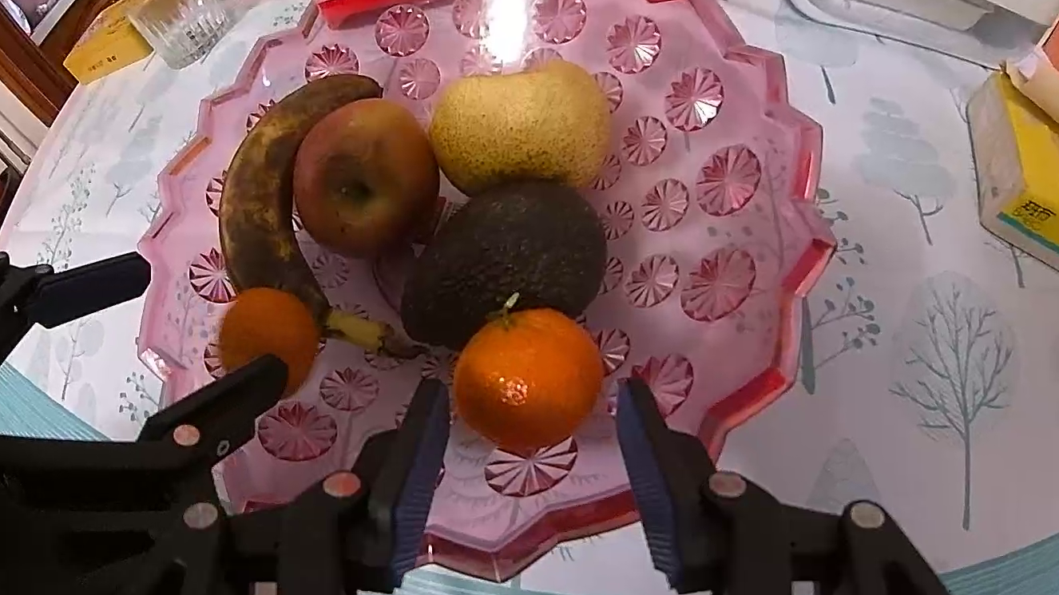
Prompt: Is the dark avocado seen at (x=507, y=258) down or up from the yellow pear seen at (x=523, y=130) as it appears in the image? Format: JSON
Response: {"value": "down"}

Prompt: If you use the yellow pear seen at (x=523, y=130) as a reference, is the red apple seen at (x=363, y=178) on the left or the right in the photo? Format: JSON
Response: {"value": "left"}

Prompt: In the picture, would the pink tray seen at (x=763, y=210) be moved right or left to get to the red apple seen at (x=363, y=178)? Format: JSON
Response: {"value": "left"}

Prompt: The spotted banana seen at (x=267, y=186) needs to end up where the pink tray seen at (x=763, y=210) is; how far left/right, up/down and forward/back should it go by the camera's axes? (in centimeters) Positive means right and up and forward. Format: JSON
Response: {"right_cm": 19.2, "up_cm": -1.5, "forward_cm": -3.1}

